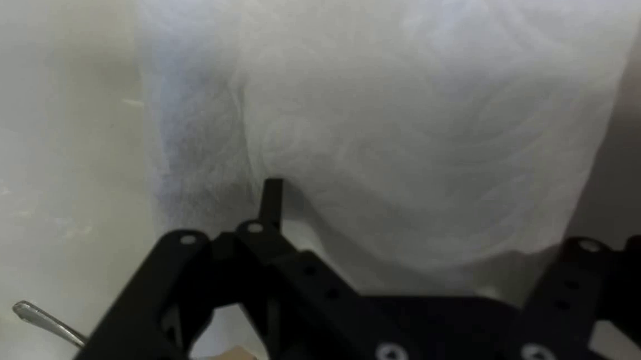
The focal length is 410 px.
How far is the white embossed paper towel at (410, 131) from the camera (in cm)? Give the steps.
True size ≈ 16.4 cm
Edge pixels: (148, 131), (606, 131)
Apparent size = 606 - 148 = 458 px
Depth = focal length · true size / apparent size = 410 · 16.4 / 458 = 14.7 cm
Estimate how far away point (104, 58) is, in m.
0.17
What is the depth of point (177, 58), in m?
0.15
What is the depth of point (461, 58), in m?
0.13
